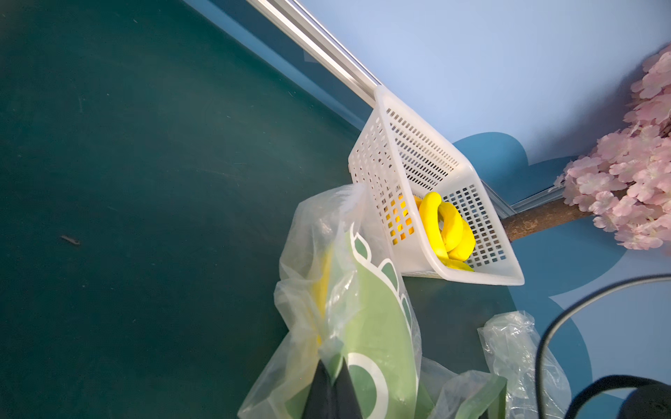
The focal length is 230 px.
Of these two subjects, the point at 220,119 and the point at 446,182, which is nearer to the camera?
the point at 220,119

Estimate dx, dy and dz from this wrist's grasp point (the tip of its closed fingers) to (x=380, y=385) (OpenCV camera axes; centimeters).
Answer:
(2.1, 1.9, 0.9)

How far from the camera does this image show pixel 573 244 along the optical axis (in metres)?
0.613

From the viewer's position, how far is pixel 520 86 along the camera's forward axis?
0.440m

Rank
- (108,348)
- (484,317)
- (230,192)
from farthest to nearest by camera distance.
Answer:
(484,317), (230,192), (108,348)

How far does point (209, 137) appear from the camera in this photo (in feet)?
0.768

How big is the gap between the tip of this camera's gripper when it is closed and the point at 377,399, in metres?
0.031

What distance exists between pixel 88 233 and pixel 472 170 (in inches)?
22.92

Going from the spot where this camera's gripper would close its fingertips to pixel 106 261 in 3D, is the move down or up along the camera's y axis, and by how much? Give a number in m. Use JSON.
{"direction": "up", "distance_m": 0.024}

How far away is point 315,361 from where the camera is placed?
9.7 cm

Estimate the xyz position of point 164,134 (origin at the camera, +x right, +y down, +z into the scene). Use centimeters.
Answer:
(-14.9, -6.9, 20.7)

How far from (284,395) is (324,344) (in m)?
0.029

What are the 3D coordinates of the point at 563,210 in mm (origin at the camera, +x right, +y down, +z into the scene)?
(491, -16, 498)

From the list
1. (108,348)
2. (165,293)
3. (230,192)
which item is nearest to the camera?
(108,348)

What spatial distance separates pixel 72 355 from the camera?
0.129 meters

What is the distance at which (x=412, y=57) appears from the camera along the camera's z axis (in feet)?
1.279

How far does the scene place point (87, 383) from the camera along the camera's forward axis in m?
0.129

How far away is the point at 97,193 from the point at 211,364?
0.452ft

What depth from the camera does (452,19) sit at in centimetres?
35.4

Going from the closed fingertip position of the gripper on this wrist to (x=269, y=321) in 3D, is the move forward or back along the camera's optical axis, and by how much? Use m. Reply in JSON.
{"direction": "forward", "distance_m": 0.108}

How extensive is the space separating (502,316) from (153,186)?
0.565m

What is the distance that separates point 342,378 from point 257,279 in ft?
0.492

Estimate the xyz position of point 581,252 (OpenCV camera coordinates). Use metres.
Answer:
(0.637, 0.082, 0.600)

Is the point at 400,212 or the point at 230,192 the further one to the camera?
the point at 400,212

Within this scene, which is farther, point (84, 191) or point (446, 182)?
point (446, 182)

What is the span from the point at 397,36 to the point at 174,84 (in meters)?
0.324

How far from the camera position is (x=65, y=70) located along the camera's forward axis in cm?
17.9
